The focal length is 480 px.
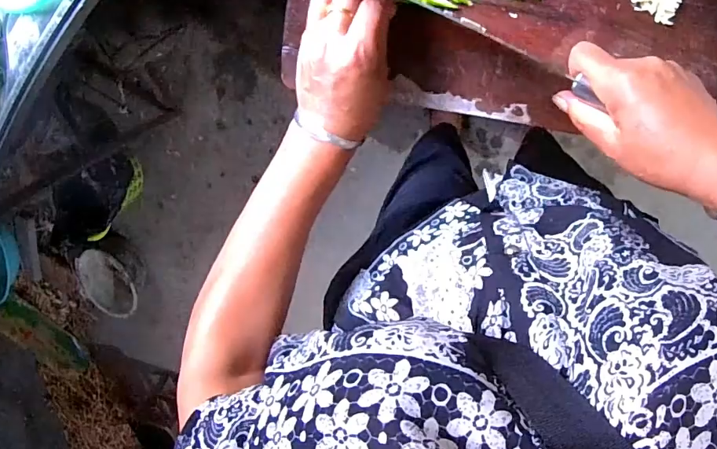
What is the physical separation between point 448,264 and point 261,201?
0.14 meters

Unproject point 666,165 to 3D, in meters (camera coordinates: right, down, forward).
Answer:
(0.166, -0.031, 0.222)

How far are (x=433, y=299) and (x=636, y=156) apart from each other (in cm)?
14.7

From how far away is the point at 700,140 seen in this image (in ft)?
0.67

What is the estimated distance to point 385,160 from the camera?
1.31m

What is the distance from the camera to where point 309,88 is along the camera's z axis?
1.131 ft

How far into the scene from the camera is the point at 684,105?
21.4 cm

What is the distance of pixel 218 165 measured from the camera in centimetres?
136.8

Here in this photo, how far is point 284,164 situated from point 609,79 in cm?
23.0

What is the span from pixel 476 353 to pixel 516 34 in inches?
10.58

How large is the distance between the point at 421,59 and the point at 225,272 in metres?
0.23

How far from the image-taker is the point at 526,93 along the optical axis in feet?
1.20

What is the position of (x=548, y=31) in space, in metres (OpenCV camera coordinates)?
(0.145, -0.154, 0.340)

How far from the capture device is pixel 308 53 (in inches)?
13.16

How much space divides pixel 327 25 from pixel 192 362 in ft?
0.83

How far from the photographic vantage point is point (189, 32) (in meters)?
1.18

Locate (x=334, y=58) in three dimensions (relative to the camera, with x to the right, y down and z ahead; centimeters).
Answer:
(-2.0, -11.2, 31.9)

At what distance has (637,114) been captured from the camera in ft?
0.75
